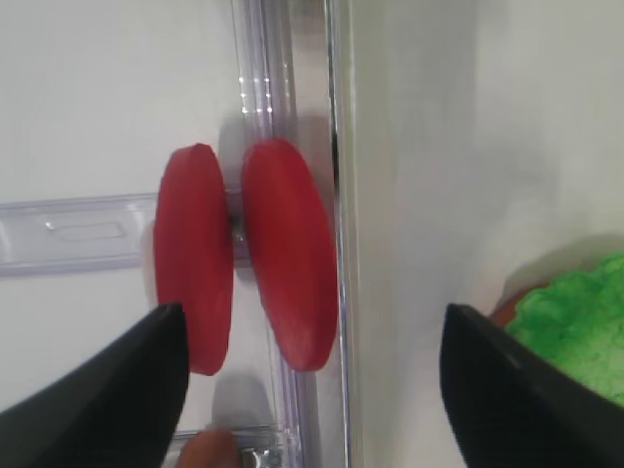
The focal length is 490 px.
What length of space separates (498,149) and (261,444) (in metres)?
0.19

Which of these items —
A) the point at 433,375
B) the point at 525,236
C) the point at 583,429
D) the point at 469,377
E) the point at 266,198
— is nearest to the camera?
the point at 583,429

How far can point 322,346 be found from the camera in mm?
155

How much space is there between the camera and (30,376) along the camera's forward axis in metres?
0.24

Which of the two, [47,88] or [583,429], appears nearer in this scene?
[583,429]

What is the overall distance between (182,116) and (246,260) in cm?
6.9

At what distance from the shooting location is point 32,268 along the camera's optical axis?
0.23m

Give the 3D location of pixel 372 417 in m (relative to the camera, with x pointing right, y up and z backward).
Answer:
(0.031, -0.094, -0.257)

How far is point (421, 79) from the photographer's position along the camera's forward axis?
201mm

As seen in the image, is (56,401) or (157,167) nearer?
(56,401)

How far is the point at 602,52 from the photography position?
0.647 feet

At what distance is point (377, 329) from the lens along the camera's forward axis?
240mm

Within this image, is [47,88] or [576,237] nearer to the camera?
[47,88]

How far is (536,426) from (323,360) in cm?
9.2

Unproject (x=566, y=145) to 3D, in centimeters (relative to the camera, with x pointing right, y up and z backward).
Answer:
(11.0, 3.8, -21.0)

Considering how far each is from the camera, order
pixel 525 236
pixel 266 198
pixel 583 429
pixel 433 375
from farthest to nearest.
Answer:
1. pixel 433 375
2. pixel 525 236
3. pixel 266 198
4. pixel 583 429

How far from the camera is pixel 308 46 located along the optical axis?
196mm

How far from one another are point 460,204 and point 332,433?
13.5 cm

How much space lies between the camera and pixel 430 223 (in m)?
0.22

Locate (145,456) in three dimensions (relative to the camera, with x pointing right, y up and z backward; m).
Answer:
(-0.032, -0.042, -0.096)

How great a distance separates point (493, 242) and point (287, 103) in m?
0.11

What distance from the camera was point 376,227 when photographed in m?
0.22

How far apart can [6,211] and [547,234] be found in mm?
242
